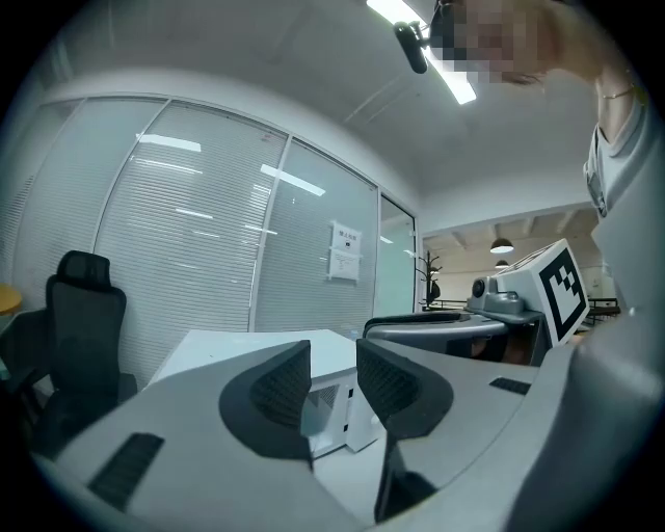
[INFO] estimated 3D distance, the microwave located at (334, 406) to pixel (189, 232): 102.6 centimeters
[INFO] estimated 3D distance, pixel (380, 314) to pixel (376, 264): 52.2 centimeters
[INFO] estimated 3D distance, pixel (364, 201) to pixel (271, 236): 99.6 centimeters
